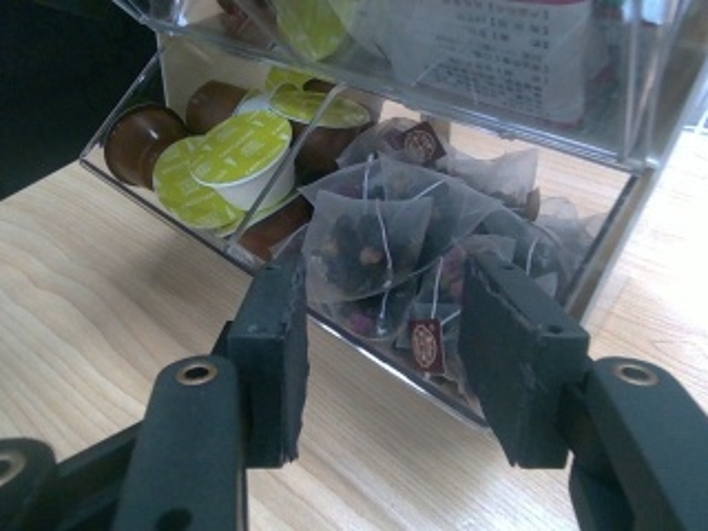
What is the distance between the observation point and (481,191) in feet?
0.700

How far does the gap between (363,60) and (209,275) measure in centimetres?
17.4

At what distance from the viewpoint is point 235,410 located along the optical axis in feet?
0.203

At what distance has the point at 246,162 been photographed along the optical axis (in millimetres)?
222

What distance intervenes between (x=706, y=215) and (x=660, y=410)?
310 millimetres

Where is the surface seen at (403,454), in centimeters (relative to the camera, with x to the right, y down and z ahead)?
(2.2, 8.5, 21.4)

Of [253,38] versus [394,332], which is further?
[253,38]

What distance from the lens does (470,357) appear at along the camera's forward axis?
0.103 m

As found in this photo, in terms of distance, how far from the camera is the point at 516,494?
0.653 feet

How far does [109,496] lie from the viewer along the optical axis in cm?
6.1

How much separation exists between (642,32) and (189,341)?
0.244m

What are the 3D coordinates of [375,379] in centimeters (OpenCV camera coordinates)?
(1.0, 5.8, 24.3)

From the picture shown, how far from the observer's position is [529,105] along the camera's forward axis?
14.2cm

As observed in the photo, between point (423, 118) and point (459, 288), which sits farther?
point (423, 118)

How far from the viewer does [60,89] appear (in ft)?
3.258

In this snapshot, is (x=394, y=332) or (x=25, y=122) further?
(x=25, y=122)

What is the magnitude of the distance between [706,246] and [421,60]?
0.774 feet
